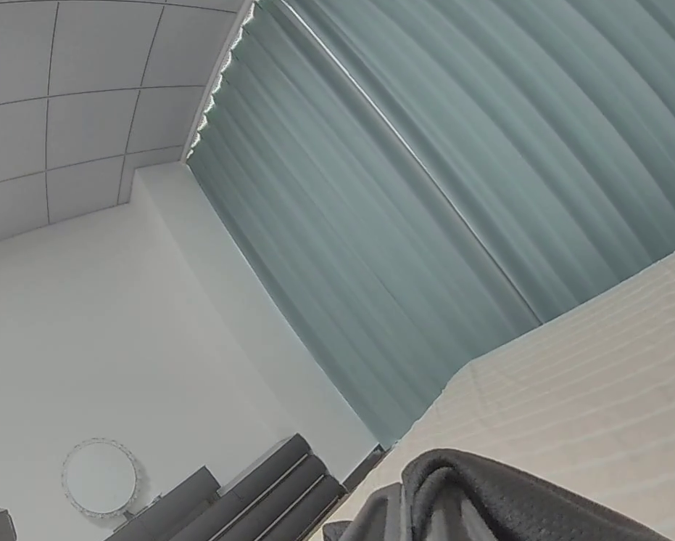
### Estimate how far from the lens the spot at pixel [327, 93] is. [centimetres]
203.9

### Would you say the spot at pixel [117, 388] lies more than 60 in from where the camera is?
yep

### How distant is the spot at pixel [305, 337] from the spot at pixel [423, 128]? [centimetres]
177.0

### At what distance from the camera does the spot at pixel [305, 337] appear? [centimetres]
286.5

